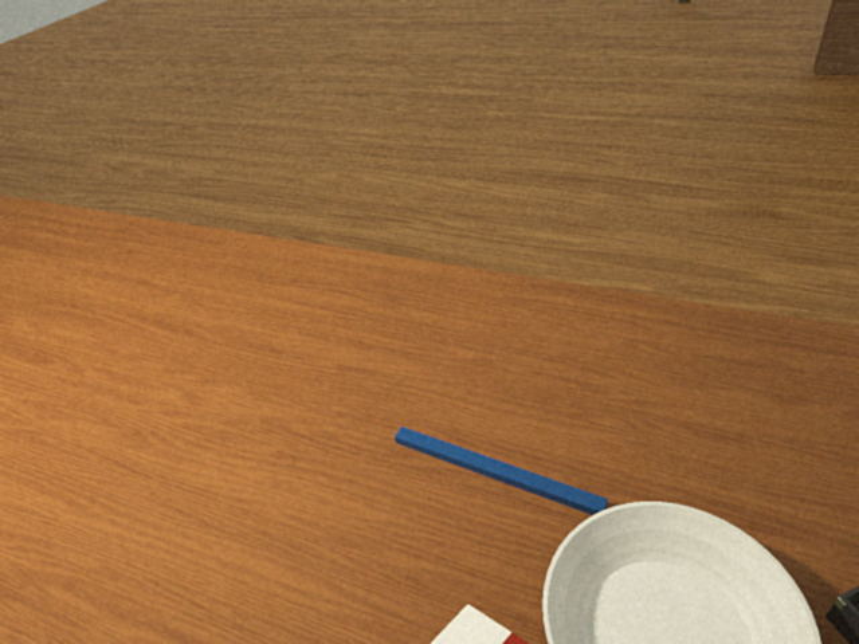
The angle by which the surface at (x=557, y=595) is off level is 52°.
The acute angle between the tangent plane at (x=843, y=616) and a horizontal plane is 90°.
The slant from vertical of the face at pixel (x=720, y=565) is 42°.
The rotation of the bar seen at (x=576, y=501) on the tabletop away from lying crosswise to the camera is 28°.
